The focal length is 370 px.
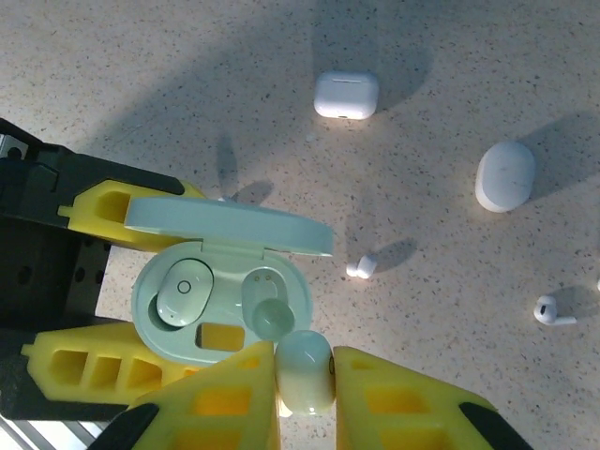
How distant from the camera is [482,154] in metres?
0.333

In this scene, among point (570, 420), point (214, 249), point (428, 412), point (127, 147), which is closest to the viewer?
point (428, 412)

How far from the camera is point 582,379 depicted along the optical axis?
288 millimetres

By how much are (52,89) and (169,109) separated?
0.473 ft

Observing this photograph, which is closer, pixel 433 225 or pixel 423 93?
pixel 433 225

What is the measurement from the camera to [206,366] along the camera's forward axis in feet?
0.389

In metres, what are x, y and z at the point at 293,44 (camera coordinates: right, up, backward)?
(-0.008, 0.191, -0.377)

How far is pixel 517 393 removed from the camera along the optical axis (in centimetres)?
29.1

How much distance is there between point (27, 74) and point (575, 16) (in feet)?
1.886

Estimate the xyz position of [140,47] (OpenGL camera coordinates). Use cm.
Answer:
(-17.7, 20.0, -40.0)

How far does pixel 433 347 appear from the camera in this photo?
306 mm

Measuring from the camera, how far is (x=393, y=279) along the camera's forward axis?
12.61 inches

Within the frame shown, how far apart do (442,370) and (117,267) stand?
1.014 ft

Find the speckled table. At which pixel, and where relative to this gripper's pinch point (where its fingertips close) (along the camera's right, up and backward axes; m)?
[142,56], offset (-0.175, 0.222, -0.304)

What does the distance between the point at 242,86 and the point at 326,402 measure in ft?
1.152

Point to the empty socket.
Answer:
(263, 286)

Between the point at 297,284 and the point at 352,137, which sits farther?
the point at 352,137

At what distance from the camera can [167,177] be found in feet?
0.425

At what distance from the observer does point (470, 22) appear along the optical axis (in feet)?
1.178
